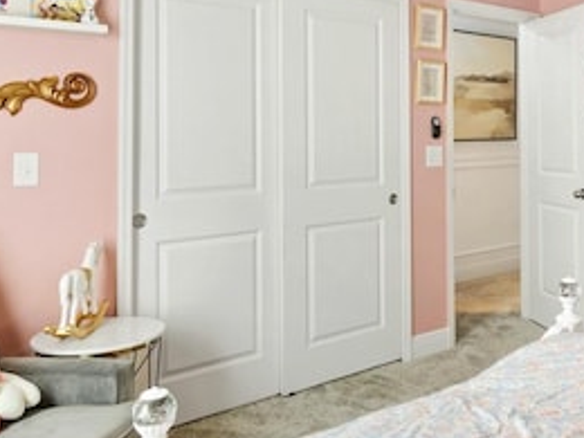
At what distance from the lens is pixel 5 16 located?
9.17ft

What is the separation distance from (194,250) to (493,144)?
11.5ft

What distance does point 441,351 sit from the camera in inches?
163

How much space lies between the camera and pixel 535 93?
14.1 ft

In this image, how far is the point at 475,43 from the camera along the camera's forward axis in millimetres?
5665

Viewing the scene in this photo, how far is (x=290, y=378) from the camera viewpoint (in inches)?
145

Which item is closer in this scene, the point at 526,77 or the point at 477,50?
the point at 526,77

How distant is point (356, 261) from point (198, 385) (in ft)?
3.30

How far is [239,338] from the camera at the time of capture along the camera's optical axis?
11.6 ft

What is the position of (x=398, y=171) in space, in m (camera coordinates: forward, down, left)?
(3.89, -0.28, -0.63)

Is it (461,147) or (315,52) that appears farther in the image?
(461,147)

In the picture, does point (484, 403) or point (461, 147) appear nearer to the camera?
point (484, 403)

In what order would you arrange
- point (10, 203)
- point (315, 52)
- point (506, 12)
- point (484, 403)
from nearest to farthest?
point (484, 403) → point (10, 203) → point (315, 52) → point (506, 12)

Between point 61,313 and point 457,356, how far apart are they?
7.17ft

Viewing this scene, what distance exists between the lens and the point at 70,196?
10.0 feet

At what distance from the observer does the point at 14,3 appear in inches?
112

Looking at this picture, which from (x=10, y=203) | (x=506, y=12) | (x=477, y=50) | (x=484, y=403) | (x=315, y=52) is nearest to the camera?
(x=484, y=403)

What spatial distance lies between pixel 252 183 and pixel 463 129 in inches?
113

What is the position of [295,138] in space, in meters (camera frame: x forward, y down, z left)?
(3.54, -0.43, -0.03)

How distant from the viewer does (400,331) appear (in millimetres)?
4004

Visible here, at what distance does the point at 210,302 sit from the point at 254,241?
1.14 ft

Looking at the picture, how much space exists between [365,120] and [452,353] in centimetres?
153

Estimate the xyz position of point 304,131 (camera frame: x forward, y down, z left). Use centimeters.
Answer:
(357, -47, -7)
